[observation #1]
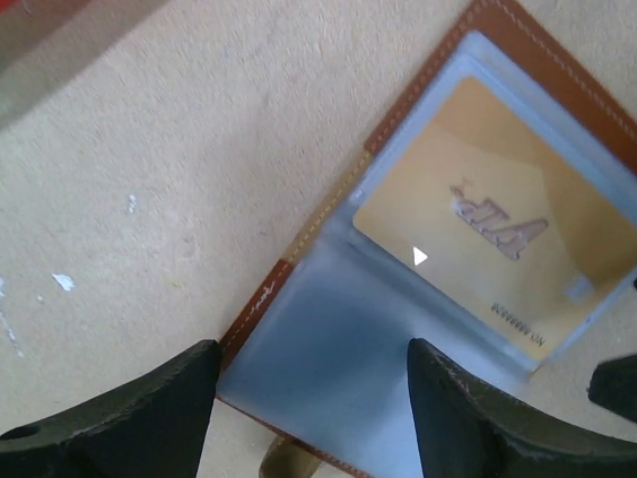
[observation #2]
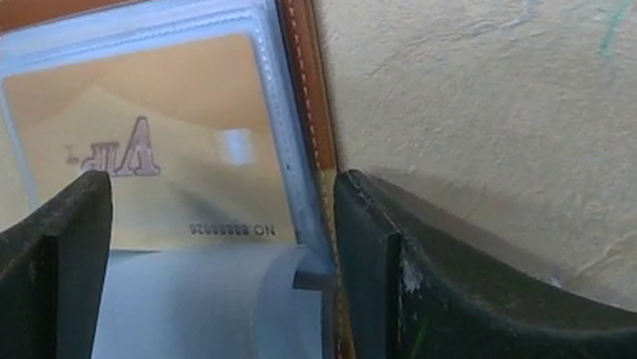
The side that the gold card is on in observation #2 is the left.
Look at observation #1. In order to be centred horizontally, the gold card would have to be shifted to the left.
